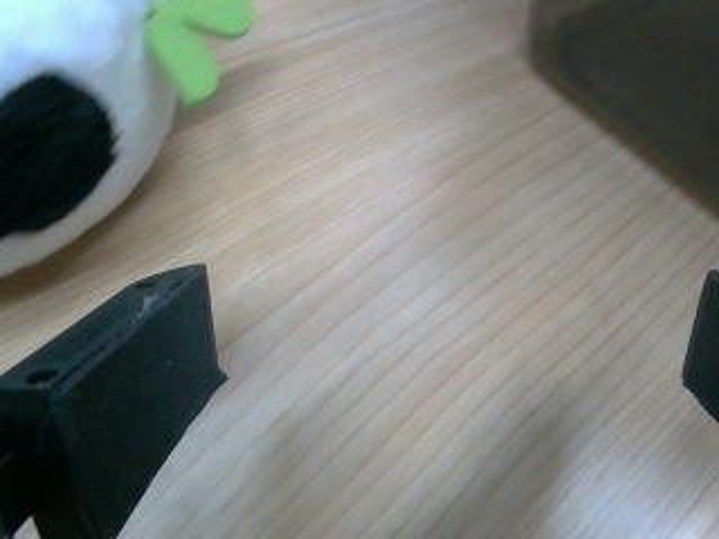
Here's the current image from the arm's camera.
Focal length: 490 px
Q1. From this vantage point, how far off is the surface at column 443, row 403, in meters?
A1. About 0.121 m.

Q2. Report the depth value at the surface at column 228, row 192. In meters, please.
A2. Close to 0.156 m.

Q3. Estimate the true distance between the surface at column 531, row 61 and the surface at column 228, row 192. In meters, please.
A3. roughly 0.125 m

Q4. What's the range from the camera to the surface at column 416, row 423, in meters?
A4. Looks like 0.119 m.

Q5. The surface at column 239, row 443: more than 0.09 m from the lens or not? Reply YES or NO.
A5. YES

